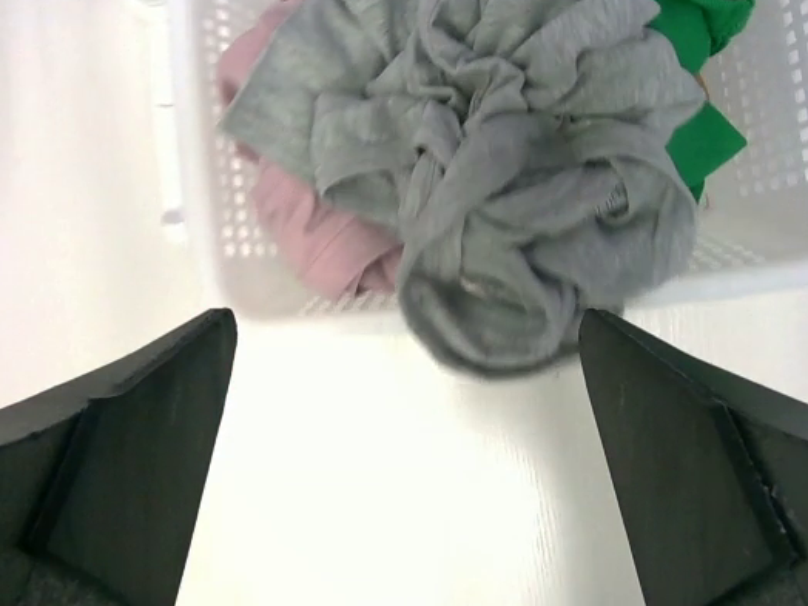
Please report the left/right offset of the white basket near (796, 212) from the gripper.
20.8 cm to the right

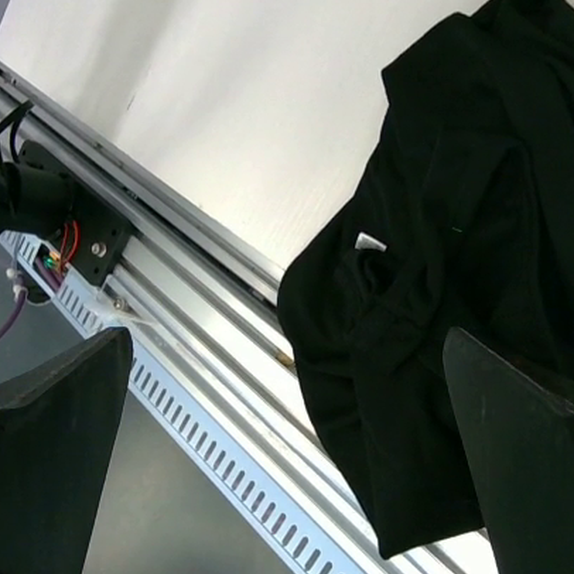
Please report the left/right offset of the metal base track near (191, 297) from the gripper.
8.0 cm to the left

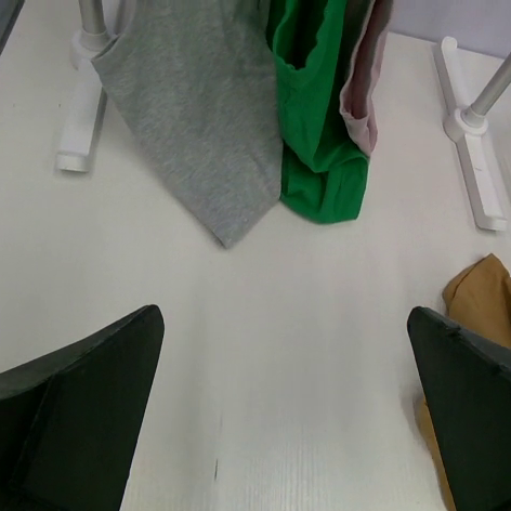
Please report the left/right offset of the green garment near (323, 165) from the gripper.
3.1 cm to the right

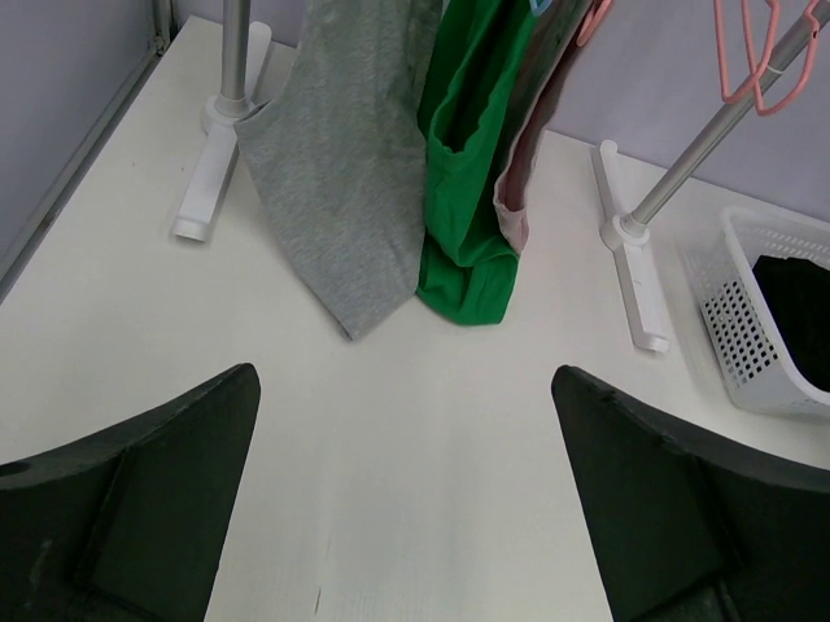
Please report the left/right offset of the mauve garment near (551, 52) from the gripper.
9.1 cm to the right

